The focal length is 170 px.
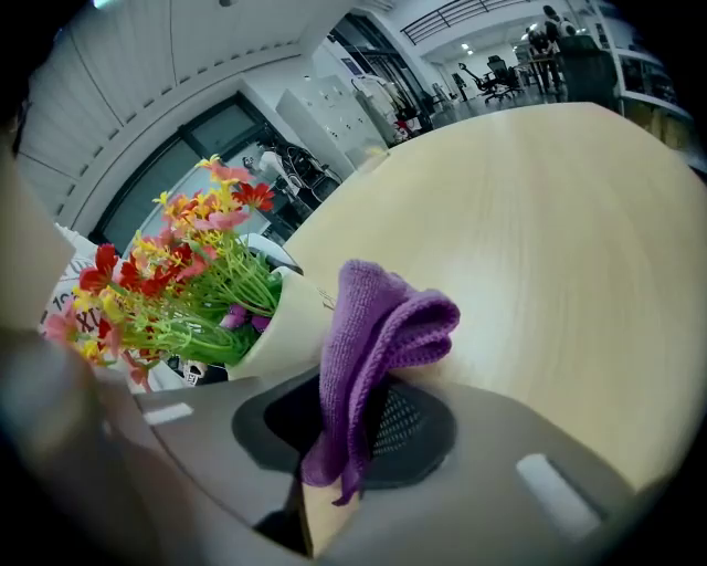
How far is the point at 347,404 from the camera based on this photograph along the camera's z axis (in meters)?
0.079

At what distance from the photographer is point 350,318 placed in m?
0.078

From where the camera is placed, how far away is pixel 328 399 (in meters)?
0.077

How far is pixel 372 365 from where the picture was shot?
77 millimetres

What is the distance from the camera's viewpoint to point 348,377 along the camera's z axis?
7.8 centimetres
